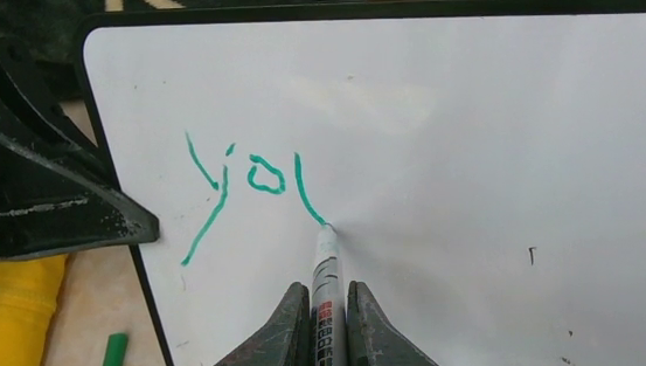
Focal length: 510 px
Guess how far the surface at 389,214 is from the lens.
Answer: The range from the camera to the surface at 389,214 is 18.6 cm.
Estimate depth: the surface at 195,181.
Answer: From where the picture was taken, the surface at 195,181 is about 22.5 cm away.
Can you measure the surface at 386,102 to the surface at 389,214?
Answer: A string stretched from the surface at 386,102 to the surface at 389,214 would measure 4.3 cm.
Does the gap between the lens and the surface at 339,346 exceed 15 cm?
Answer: No.
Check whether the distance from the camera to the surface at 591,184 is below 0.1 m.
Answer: No.
